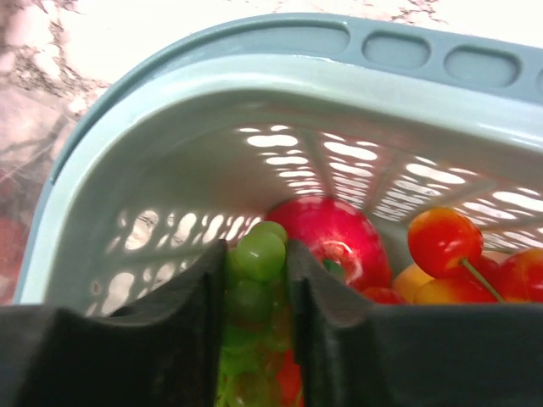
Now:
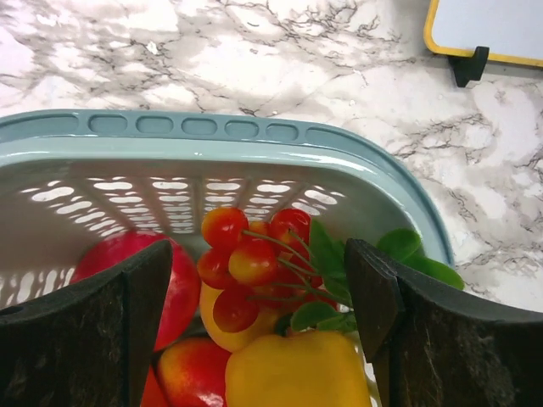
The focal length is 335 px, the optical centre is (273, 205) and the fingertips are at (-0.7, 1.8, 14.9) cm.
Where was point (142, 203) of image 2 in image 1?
[367, 179]
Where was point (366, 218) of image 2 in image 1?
out of view
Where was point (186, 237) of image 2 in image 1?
[386, 224]
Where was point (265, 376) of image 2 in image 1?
out of view
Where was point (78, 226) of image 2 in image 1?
[279, 180]
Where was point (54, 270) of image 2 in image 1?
[243, 216]
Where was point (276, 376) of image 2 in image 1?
out of view
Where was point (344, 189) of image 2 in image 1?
out of view
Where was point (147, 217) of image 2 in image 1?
[357, 192]
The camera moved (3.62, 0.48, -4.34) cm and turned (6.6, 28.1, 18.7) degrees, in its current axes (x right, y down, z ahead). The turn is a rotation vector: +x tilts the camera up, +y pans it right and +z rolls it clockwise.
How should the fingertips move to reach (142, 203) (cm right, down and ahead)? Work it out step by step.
Same point in image 1: (367, 179)
Lens distortion: small
Corrected for the turn = (367, 179) rotated by (-6.6, -28.1, -18.7) degrees = (195, 216)
Parallax in x = 195 - 142 = 53 px
Pixels from centre = 195 - 273 = -78 px
Depth = (focal length · move right - pixels from centre · move ahead) / parallax = (335 · 3.62 - (-78) · (-4.34)) / 53 = (1212.7 - 338.52) / 53 = 874.18 / 53 = 16.5 cm
Right of the camera = (x - centre x) · depth / focal length = (142 - 273) · 16.5 / 335 = -6.5 cm
Down from the camera = (y - centre y) · depth / focal length = (203 - 205) · 16.5 / 335 = -0.1 cm
Offset = (right, down, depth) - fingertips = (-6.5, -0.1, 16.5) - (-0.7, 1.8, 14.9) = (-5.8, -1.9, 1.6) cm
If I closed now, would that point be between the fingertips? no
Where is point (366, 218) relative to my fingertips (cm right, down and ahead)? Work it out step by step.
Same point in image 1: out of view, so can't triangulate
Depth ≈ 14.7 cm
Right of the camera = (x - centre x) · depth / focal length = (366 - 273) · 14.7 / 335 = 4.1 cm
Down from the camera = (y - centre y) · depth / focal length = (218 - 205) · 14.7 / 335 = 0.6 cm
Offset = (right, down, depth) - fingertips = (4.1, 0.6, 14.7) - (-0.7, 1.8, 14.9) = (4.8, -1.2, -0.2) cm
If I closed now, would that point be between the fingertips? maybe
